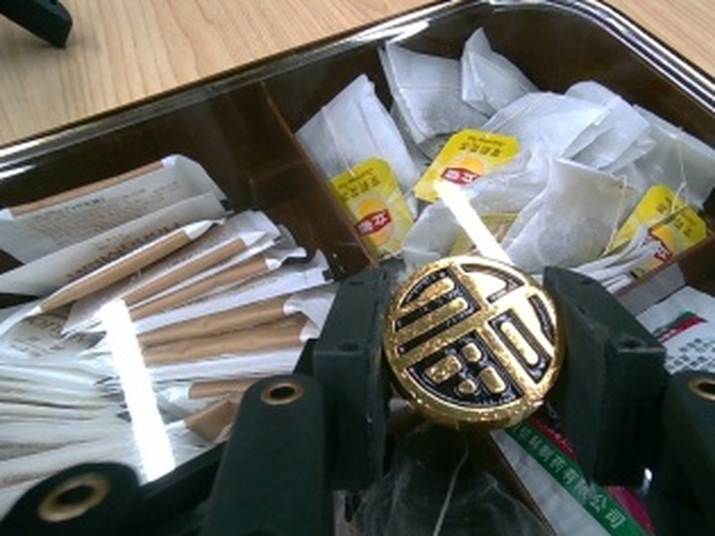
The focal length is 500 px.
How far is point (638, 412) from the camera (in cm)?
7.4
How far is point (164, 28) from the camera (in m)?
0.28
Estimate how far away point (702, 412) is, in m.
0.06
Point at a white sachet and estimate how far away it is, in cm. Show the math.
Position in the image: (32, 230)
Edges: (87, 186), (100, 232)
Size in the image = √((100 − 87)² + (232 − 186)²) = 48 px
Actual size ≈ 1.4 cm
Distance = focal length × actual size ÷ size in the image = 500 × 1.4 ÷ 48 = 14.6 cm
